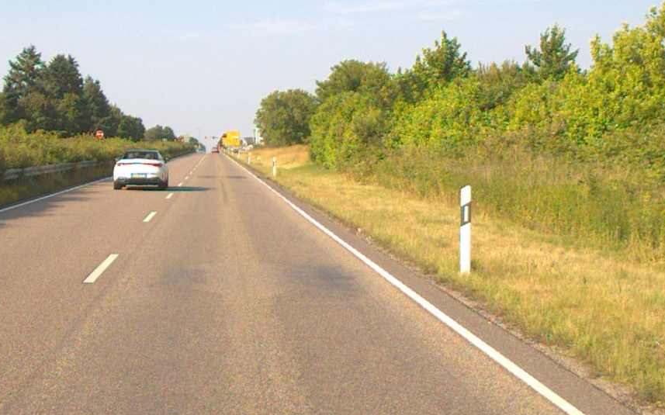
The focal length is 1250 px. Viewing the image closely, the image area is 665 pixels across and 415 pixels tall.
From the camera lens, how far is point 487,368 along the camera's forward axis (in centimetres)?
921

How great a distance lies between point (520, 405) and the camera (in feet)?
25.5

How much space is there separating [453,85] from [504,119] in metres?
4.12

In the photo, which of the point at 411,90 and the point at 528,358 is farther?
the point at 411,90

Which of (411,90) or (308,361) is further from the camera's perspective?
(411,90)

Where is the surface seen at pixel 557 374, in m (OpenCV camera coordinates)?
(1.58, 1.11, 9.01)

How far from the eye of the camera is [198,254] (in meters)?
18.4

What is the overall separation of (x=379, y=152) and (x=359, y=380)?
50757 mm

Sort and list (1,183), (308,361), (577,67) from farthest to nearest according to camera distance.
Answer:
(577,67) > (1,183) > (308,361)

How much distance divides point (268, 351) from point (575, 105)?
3705 centimetres

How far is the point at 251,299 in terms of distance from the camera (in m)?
12.9

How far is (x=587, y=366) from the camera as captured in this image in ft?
31.9

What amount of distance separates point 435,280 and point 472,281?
0.72 meters

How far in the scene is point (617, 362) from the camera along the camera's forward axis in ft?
31.0

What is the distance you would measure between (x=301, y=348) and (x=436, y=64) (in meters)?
49.7

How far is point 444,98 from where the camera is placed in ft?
184

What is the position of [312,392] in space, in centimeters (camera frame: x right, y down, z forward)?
(-13, 112, 805)

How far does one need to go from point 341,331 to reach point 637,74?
112 ft

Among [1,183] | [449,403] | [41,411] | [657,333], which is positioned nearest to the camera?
[41,411]

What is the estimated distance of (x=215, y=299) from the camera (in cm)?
1280

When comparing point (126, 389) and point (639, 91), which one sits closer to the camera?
point (126, 389)

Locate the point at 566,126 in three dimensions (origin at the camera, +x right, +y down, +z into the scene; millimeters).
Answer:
(8261, -2743, 44922)

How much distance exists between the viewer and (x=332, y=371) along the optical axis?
28.9ft
